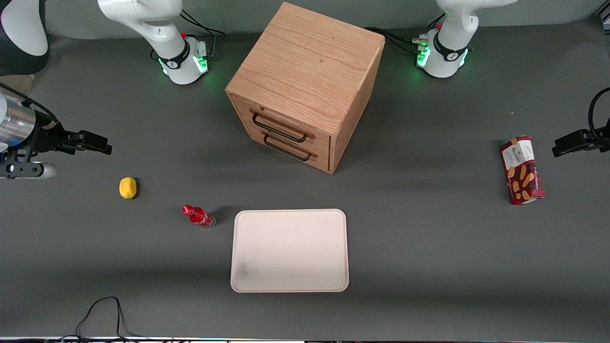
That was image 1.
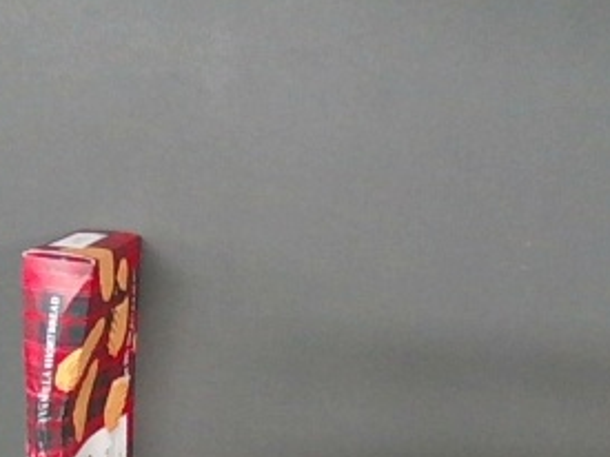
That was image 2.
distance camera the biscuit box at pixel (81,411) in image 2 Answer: 49.1cm
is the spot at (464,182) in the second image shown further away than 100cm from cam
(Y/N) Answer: N
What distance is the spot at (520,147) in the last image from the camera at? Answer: 52.7cm
